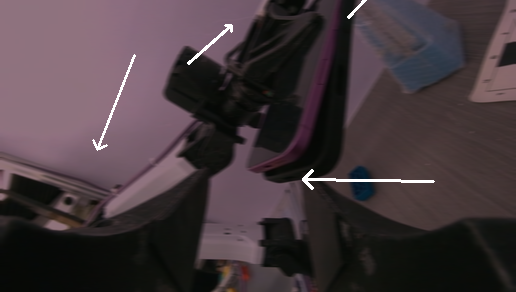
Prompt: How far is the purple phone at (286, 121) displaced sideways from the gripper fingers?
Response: The lateral shift required before the jaws line up with the purple phone at (286, 121) is 0.7 inches to the right.

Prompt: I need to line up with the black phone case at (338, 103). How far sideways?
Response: To be in line with the black phone case at (338, 103), the fingertips should slide 1.8 inches to the right.

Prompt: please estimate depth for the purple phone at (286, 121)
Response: Along the camera's viewing axis, the purple phone at (286, 121) is 6.1 inches out.

